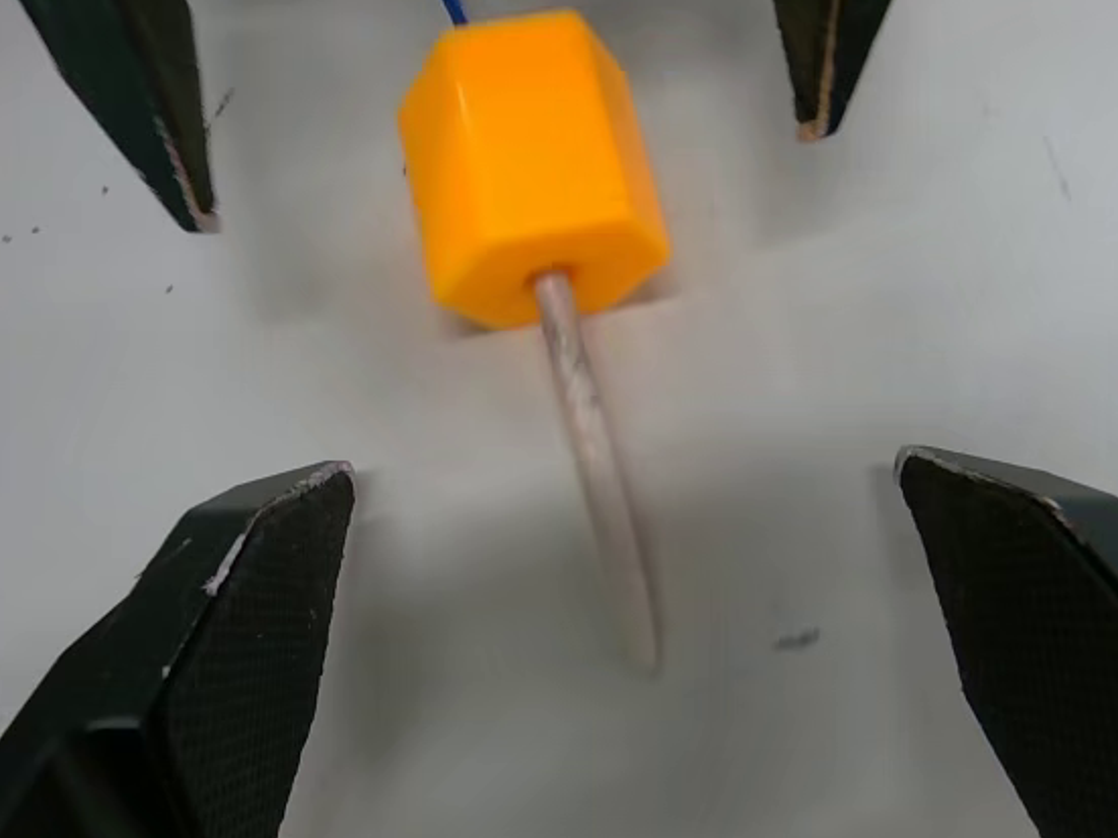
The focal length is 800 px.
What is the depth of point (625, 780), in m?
0.098
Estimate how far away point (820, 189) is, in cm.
11.8
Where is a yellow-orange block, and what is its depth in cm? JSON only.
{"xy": [518, 124], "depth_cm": 9.1}
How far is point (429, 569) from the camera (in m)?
0.105
